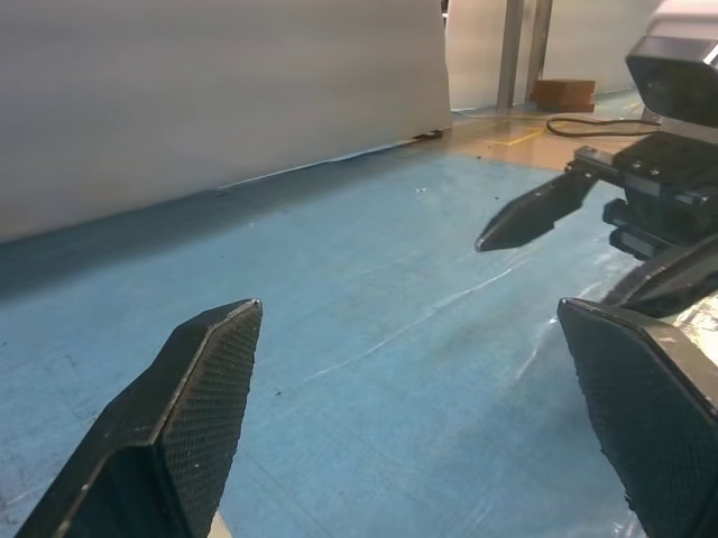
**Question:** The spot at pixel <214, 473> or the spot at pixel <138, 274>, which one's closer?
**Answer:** spot at pixel <214, 473>

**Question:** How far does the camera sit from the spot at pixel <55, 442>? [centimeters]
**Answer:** 21.3

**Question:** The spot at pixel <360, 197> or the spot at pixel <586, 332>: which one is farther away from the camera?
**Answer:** spot at pixel <360, 197>

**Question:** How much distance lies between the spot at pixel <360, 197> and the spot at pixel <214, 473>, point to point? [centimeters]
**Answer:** 47.3

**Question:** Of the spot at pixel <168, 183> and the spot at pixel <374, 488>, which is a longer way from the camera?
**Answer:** spot at pixel <168, 183>

